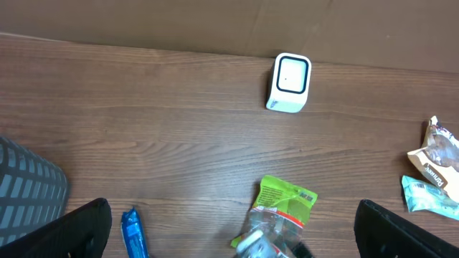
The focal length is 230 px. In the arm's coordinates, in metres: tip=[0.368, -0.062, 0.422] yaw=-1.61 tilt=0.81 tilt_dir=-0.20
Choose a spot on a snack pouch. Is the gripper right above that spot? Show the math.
Snack pouch: pixel (280, 212)
Going straight down, the gripper lands at: (195, 212)
Offset right in the image: about 0.179 m
Offset up in the image: about 0.002 m
Image right, in the arm's axes = (cos(yaw), sin(yaw)) = (cos(-1.61), sin(-1.61)) = (-0.039, -0.999)
Image up, in the arm's axes = (-sin(yaw), cos(yaw)) = (0.999, -0.039)
Move = offset right * image right + offset up * image up = 0.179 * (-0.039, -0.999) + 0.002 * (0.999, -0.039) = (-0.005, -0.179) m
New position = tip + move = (0.368, -0.062) + (-0.005, -0.179) = (0.363, -0.241) m
Distance to move = sqrt((-0.005)^2 + (-0.179)^2) = 0.179 m
Lined up (within 0.02 m)? 0.179 >= 0.02, so no
